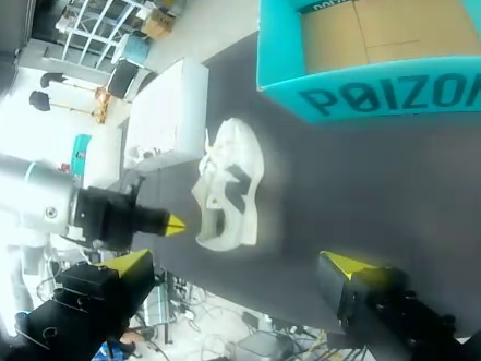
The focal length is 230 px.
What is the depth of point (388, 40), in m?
0.310
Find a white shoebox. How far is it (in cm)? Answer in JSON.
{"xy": [166, 128], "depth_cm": 60.4}
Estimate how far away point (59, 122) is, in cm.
342.6
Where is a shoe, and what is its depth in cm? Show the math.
Position in the image: (231, 166)
Edges: (221, 251), (234, 118)
Span in pixels = √((234 − 221)² + (251 − 118)²) = 134 px
True span ≈ 28.2 cm
Depth = focal length × true span ÷ span in pixels = 230 × 28.2 ÷ 134 = 48.4 cm
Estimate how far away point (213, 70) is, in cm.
66.0
